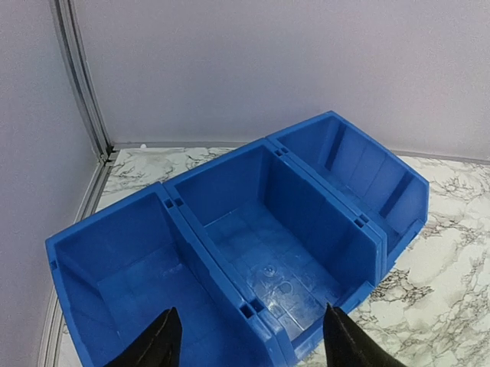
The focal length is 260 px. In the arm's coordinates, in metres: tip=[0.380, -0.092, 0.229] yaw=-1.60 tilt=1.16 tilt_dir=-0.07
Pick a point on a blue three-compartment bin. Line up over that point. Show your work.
Blue three-compartment bin: at (293, 223)
Going straight down, the gripper lands at: (239, 359)
Error right in the image ~ 0.075 m
Error up in the image ~ 0.180 m
Image right, in the arm's axes = (cos(yaw), sin(yaw)) = (cos(-1.60), sin(-1.60)) = (-0.029, -1.000)
Image up, in the arm's axes = (-sin(yaw), cos(yaw)) = (1.000, -0.029)
Move = error right * image right + error up * image up = 0.075 * (-0.029, -1.000) + 0.180 * (1.000, -0.029) = (0.178, -0.080) m
New position = tip + move = (0.380, -0.092) + (0.178, -0.080) = (0.558, -0.172) m
Distance to move = sqrt(0.178**2 + (-0.080)**2) = 0.195 m
Lined up before moving (within 0.02 m)? 0.195 >= 0.02, so no
